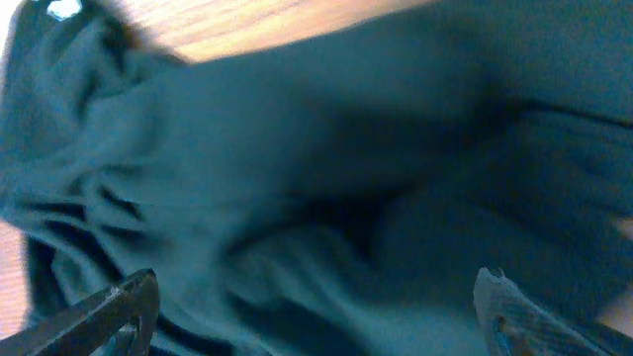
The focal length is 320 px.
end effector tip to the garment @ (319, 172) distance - 10.6cm
